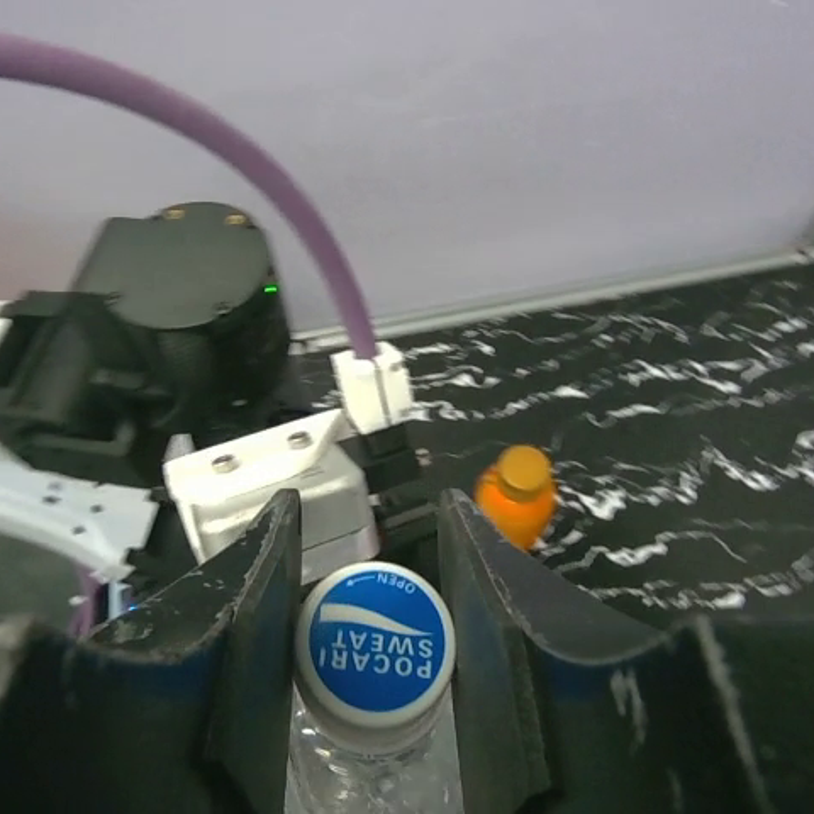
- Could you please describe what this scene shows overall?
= A dark gripper holds a clear bottle by its top over a black surface with white marble-like veins. Other robotic equipment in black and white, with a purple tube attached, is on the left, and a small orange item stands on the surface. A plain pale wall or panel fills the background.
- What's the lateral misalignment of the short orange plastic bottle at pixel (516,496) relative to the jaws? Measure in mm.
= right: 108
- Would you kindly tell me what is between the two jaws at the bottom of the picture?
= It is a clear bottle with a blue and white cap that reads "Pocari Sweat".
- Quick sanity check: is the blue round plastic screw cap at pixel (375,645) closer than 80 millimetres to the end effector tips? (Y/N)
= Y
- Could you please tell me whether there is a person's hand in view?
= No, there is no person's hand in view.
